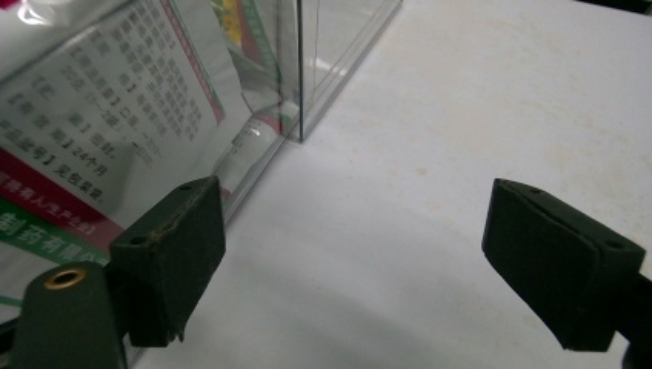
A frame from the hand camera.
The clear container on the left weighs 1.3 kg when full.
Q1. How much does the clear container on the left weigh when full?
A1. 1.3 kg

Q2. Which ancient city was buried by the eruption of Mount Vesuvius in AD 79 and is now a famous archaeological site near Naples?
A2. The city was Pompeii.

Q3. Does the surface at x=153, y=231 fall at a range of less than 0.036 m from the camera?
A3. no

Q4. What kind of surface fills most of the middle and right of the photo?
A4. It is a flat white surface with some faint stains.

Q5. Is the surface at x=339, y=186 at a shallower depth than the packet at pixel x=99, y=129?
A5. no

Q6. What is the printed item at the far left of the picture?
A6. A plastic package with Chinese text

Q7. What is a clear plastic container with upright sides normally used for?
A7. It is normally used for holding or displaying items while keeping them visible.

